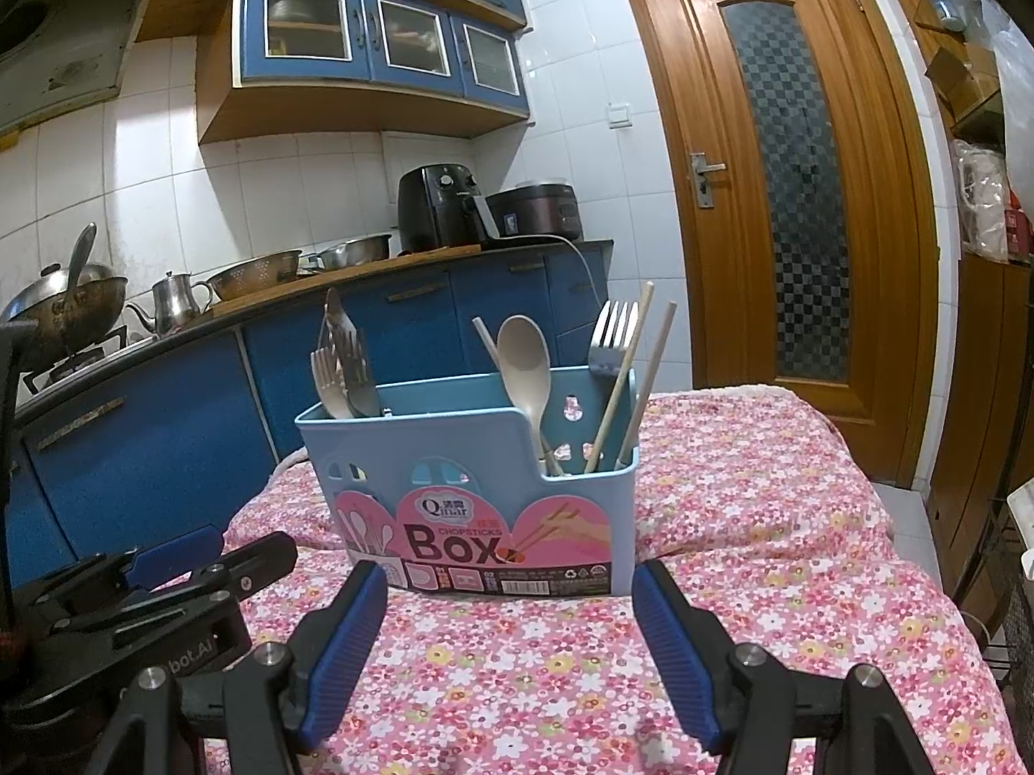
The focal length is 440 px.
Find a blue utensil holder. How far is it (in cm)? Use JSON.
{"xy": [455, 432], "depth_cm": 20.5}
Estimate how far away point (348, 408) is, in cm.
26.8
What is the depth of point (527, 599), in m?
0.24
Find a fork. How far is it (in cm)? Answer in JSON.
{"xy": [615, 325], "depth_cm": 23.9}
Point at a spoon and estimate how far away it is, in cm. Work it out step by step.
Pixel: (524, 357)
Endpoints: (506, 389), (551, 383)
Span in the image = sqrt((551 - 506)^2 + (389 - 383)^2) = 45 px
True span: about 2.5 cm
Distance from the camera = focal length * true span / span in the image = 440 * 2.5 / 45 = 24.4 cm
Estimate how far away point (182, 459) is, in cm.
52.2
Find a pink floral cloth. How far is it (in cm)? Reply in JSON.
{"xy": [511, 745], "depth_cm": 15.5}
